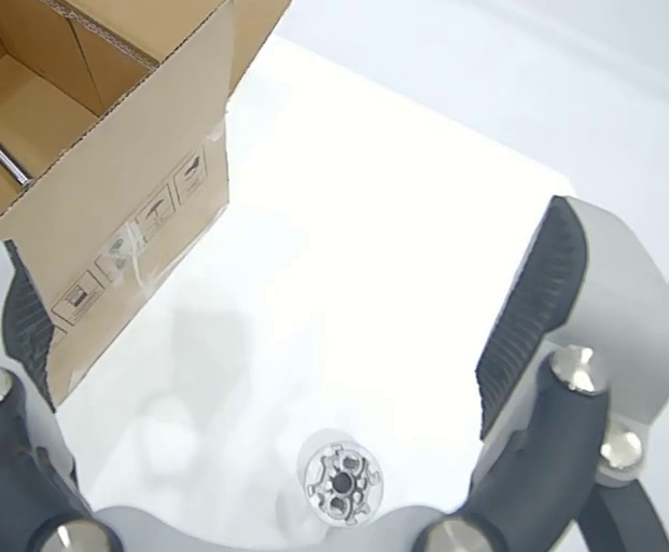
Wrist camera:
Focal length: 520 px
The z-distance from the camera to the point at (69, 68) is 44.2 centimetres.
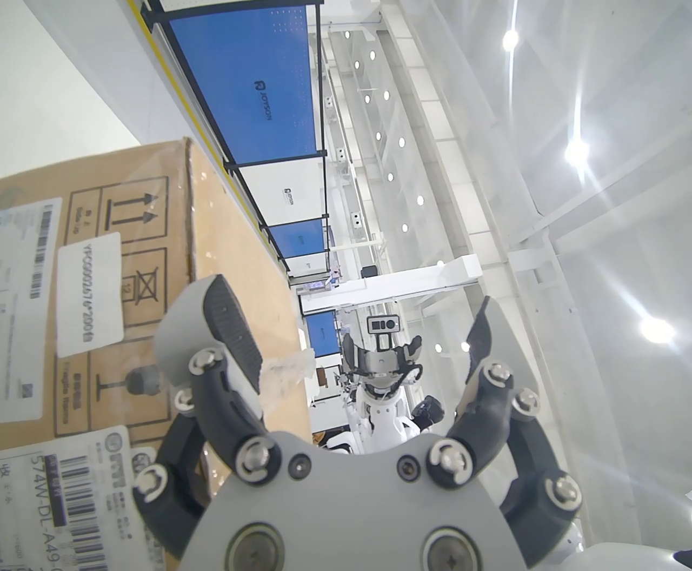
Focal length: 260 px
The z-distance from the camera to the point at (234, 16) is 156.0 centimetres.
